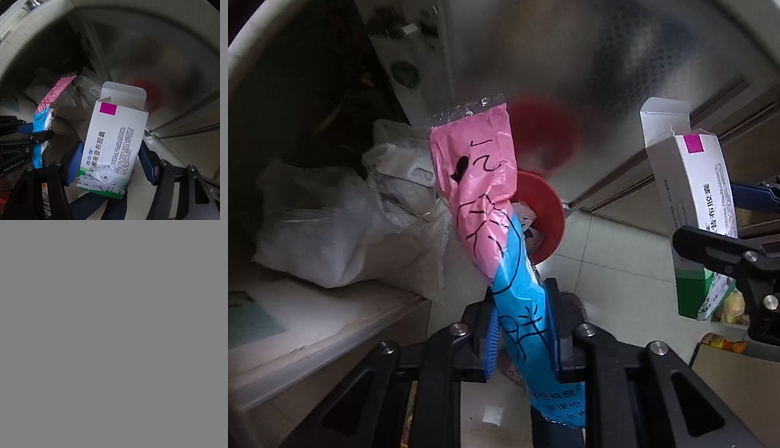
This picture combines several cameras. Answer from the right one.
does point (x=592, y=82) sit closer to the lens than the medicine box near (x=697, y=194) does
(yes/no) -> No.
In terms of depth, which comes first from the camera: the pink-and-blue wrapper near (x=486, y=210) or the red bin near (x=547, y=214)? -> The pink-and-blue wrapper.
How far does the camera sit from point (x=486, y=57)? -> 22 cm.
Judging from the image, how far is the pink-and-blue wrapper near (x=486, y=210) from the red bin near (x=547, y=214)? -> 51 cm.
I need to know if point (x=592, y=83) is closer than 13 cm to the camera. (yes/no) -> No.
